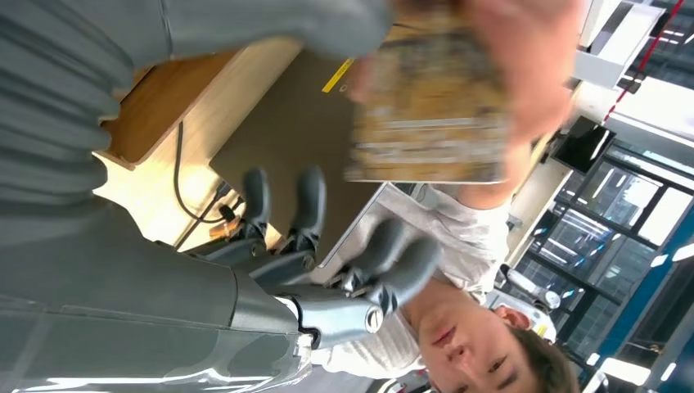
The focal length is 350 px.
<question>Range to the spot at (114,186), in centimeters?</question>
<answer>38.5 cm</answer>
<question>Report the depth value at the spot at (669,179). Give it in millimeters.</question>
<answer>4158 mm</answer>
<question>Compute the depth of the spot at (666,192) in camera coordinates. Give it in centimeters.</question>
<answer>417.0 cm</answer>
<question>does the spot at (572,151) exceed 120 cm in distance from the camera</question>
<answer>yes</answer>
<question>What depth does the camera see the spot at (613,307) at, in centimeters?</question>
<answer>407.7 cm</answer>
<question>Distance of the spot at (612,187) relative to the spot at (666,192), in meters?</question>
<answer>0.545 m</answer>
